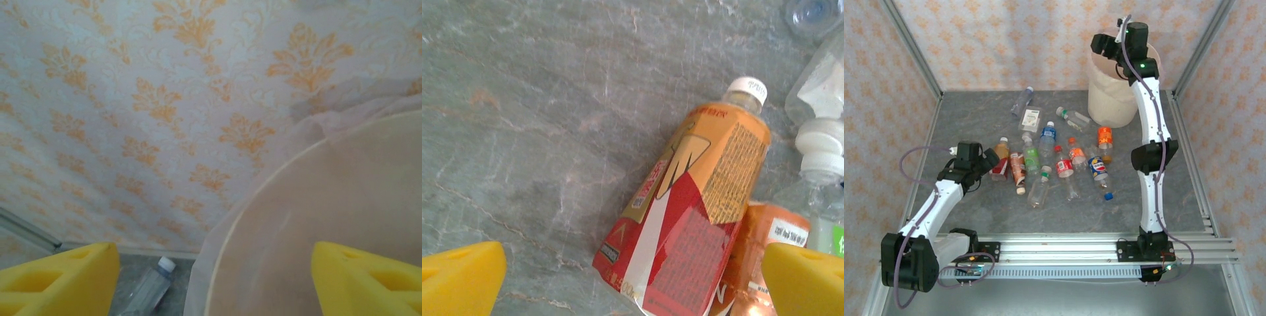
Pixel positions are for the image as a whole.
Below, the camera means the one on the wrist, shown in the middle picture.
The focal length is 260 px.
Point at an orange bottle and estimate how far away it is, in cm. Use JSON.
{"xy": [692, 204], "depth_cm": 14.5}
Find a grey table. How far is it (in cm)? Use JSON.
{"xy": [540, 131], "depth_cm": 18.6}
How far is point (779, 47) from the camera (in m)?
0.278
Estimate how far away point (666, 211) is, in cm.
14.5
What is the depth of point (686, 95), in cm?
23.0
